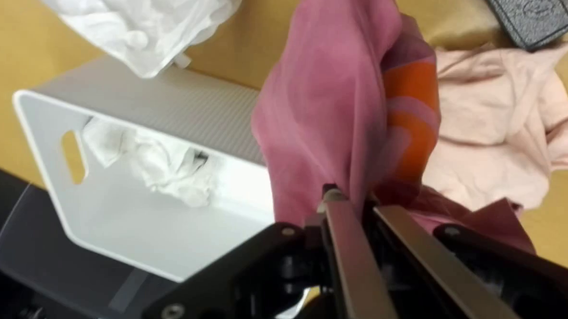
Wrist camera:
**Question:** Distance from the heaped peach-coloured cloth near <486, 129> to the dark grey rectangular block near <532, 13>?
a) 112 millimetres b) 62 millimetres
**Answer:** a

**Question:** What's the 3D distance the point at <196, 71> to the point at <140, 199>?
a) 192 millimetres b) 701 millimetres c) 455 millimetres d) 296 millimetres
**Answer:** d

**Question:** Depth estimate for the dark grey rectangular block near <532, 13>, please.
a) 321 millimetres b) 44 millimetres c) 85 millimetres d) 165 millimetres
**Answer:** a

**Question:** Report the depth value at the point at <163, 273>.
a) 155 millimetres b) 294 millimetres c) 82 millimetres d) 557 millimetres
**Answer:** d

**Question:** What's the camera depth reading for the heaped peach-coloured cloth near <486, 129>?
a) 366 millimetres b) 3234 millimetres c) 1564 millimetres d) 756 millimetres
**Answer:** a

